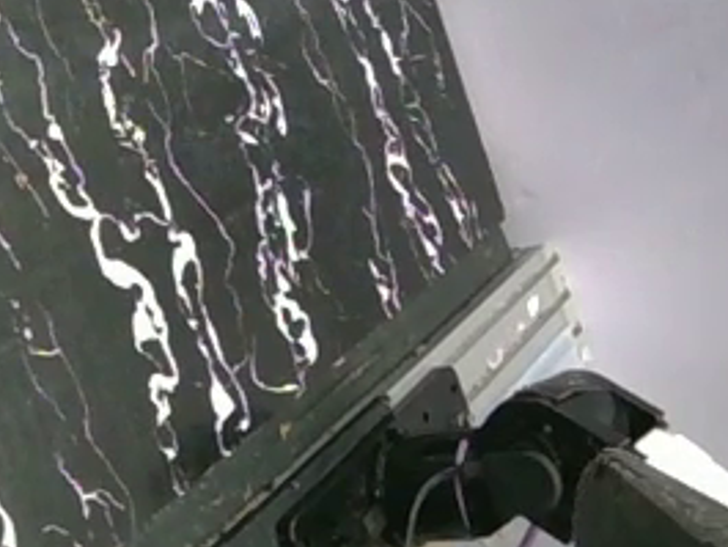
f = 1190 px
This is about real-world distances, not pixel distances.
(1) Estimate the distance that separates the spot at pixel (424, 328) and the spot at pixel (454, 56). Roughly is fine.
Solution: roughly 21 cm
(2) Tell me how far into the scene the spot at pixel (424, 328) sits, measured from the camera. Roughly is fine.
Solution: roughly 75 cm
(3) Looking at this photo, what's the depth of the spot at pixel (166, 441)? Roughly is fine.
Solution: roughly 55 cm
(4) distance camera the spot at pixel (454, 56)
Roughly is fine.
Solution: roughly 84 cm
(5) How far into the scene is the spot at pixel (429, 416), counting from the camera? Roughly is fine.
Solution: roughly 73 cm
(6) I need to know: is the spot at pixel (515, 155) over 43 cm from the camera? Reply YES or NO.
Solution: YES
